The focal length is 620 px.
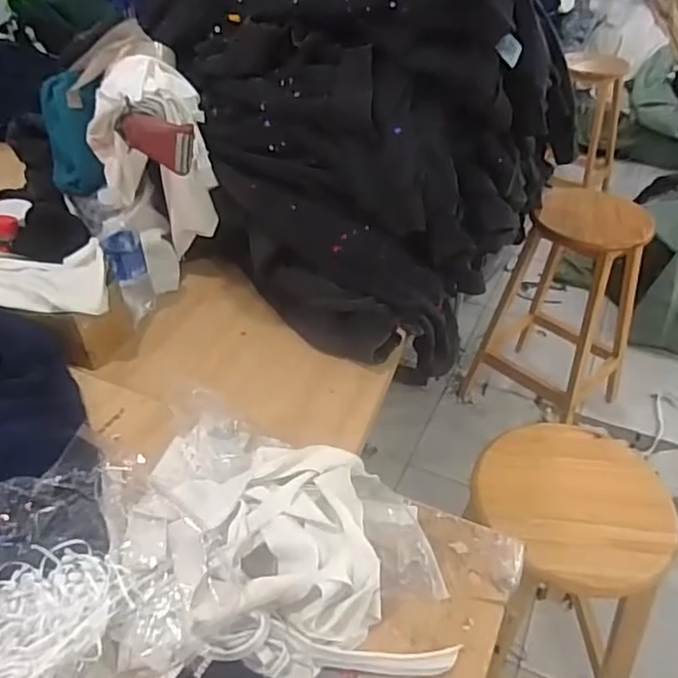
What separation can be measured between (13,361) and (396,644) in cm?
56.8

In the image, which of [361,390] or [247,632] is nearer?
[247,632]

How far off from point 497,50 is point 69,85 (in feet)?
2.072

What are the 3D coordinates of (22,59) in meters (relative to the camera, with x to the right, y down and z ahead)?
(-0.805, -0.711, 1.564)

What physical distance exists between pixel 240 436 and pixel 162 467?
0.302 feet

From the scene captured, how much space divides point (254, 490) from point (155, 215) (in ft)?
1.946

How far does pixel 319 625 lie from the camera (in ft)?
1.761

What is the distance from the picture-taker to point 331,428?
808 mm

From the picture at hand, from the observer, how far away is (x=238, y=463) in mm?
692

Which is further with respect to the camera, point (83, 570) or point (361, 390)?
point (361, 390)

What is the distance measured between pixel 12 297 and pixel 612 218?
1.284 meters

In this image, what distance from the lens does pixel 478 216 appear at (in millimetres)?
994

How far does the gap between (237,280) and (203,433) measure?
432mm

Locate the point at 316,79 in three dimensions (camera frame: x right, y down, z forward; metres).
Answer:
(-0.033, -0.379, 0.897)

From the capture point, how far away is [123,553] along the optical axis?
0.586 m

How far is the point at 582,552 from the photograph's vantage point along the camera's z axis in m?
0.840

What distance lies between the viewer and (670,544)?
0.848 metres

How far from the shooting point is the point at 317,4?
89.4 cm

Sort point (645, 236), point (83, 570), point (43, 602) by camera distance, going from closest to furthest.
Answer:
1. point (43, 602)
2. point (83, 570)
3. point (645, 236)

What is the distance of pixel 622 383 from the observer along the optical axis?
73.09 inches

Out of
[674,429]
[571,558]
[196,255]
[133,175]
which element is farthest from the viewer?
[674,429]

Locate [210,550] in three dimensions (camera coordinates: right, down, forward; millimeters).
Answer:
(-116, 191, 555)

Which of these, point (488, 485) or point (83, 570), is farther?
point (488, 485)
